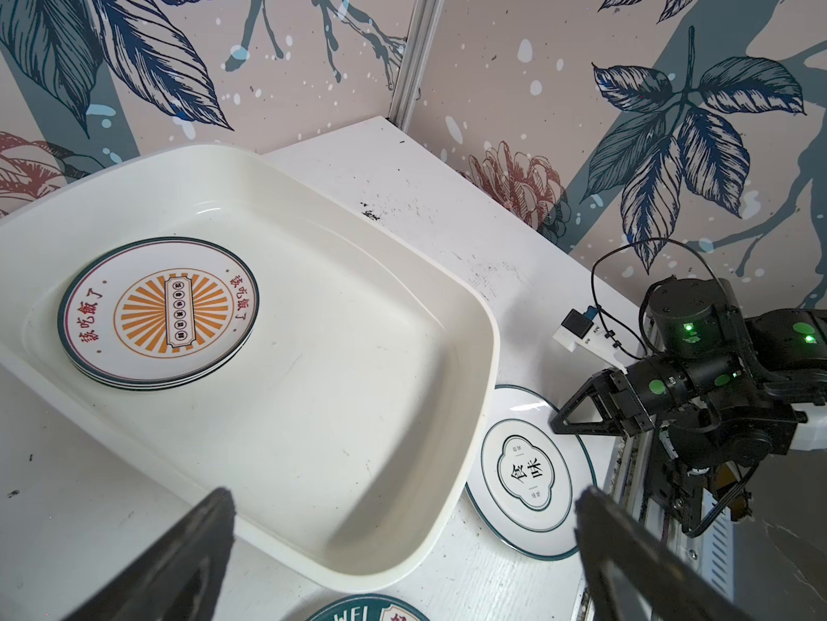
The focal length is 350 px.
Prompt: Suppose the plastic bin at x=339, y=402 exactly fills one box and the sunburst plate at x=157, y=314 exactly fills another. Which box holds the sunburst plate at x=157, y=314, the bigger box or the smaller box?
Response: the smaller box

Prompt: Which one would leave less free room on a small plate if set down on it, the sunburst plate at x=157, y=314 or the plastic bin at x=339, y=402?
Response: the plastic bin

